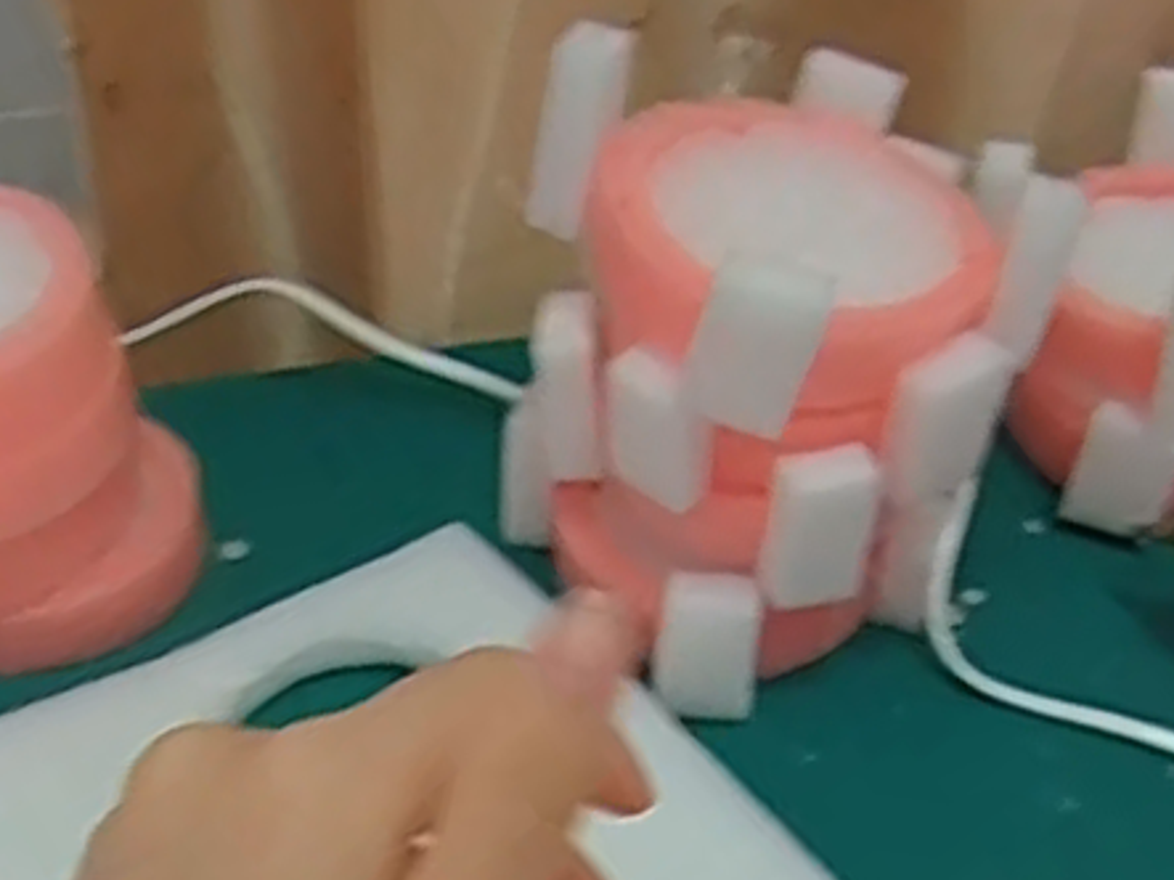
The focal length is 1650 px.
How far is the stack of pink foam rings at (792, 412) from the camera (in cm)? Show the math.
Opposite edges: (736, 100), (736, 720)
Real size ≈ 17.3 cm
Size in the image = 720 - 100 = 620 px
Depth = focal length · real size / size in the image = 1650 · 17.3 / 620 = 46.0 cm
